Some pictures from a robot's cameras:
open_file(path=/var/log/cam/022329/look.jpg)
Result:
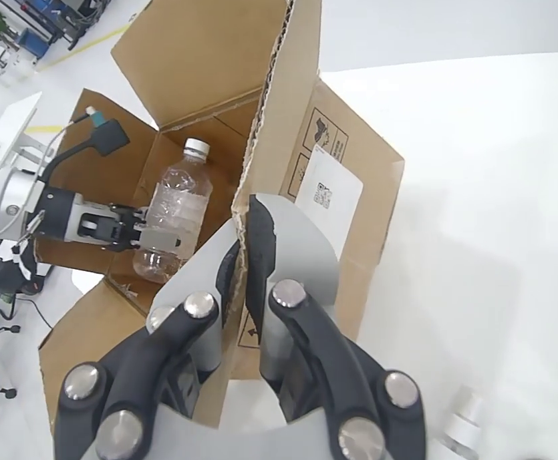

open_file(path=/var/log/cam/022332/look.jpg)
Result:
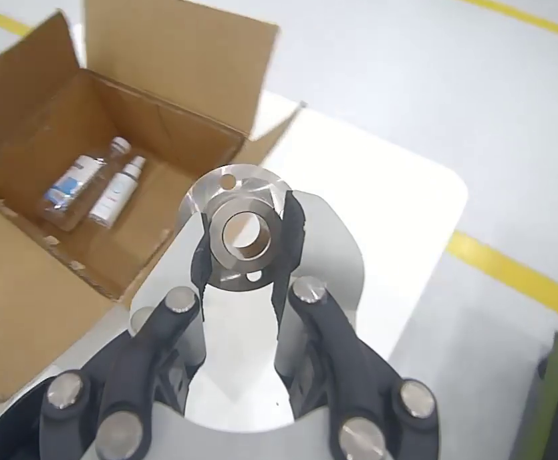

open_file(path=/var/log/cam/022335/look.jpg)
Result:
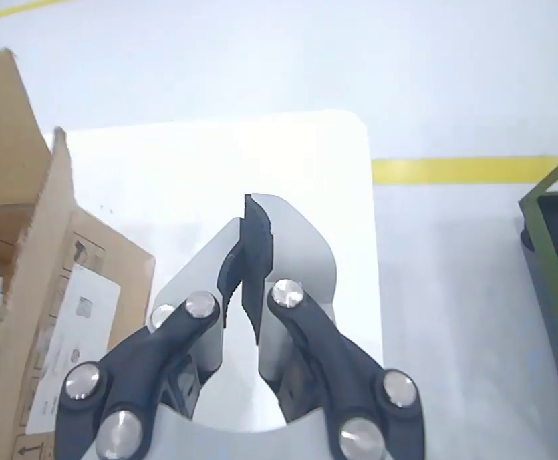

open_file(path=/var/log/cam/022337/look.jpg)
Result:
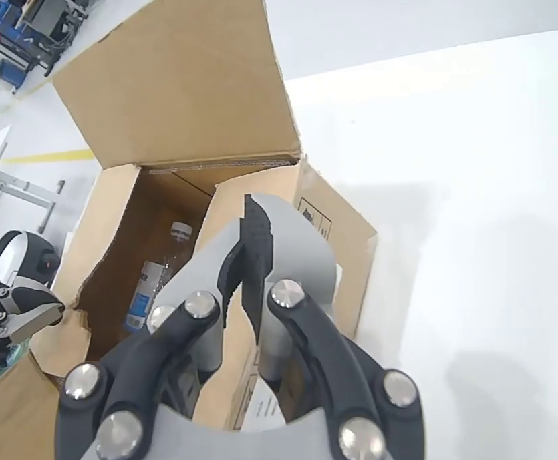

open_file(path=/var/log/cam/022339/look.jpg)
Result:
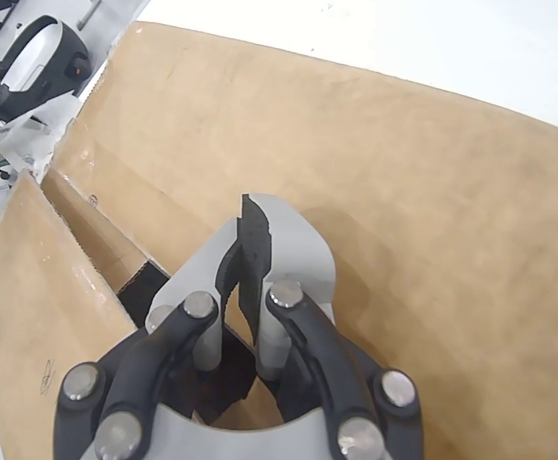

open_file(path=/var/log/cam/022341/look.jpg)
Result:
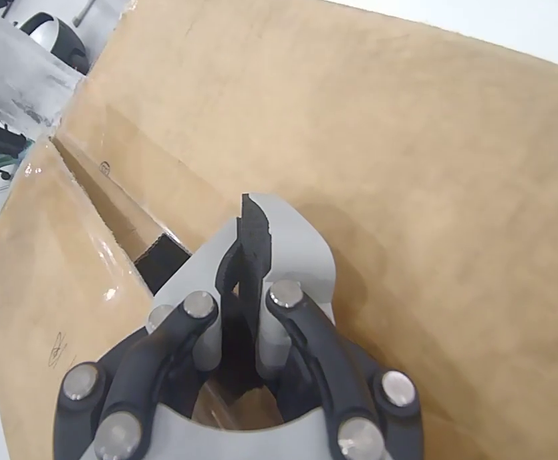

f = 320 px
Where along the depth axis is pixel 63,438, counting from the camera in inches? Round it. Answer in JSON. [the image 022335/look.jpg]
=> {"answer_in": 2}
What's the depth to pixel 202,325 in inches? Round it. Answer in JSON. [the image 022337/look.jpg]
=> {"answer_in": 3}
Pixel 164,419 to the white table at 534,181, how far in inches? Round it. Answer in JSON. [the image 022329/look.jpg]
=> {"answer_in": 17}
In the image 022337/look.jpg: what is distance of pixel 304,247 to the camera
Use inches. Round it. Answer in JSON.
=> {"answer_in": 4}
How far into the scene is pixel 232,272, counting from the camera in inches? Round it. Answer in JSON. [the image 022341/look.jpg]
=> {"answer_in": 4}
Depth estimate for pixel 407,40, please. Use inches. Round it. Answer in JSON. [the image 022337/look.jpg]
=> {"answer_in": 45}
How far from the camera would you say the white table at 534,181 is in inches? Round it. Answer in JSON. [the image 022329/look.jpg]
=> {"answer_in": 14}
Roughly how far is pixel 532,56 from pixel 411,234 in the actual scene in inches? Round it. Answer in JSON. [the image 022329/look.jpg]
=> {"answer_in": 11}
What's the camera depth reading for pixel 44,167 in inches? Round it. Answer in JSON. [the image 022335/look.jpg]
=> {"answer_in": 10}
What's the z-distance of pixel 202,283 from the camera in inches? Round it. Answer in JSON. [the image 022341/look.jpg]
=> {"answer_in": 4}
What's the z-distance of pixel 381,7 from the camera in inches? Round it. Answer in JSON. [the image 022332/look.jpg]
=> {"answer_in": 68}
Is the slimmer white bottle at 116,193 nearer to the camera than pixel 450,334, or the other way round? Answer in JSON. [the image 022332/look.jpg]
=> {"answer": "slimmer white bottle at 116,193"}
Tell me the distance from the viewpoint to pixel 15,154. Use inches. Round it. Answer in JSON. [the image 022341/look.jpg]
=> {"answer_in": 69}
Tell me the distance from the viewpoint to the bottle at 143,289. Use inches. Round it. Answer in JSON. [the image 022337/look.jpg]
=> {"answer_in": 17}
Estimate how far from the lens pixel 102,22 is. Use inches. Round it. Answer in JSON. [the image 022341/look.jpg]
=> {"answer_in": 72}
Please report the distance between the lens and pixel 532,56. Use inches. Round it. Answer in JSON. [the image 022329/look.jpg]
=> {"answer_in": 16}
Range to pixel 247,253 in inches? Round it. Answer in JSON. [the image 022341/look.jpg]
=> {"answer_in": 4}
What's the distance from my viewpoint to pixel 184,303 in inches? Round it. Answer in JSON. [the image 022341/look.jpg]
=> {"answer_in": 3}
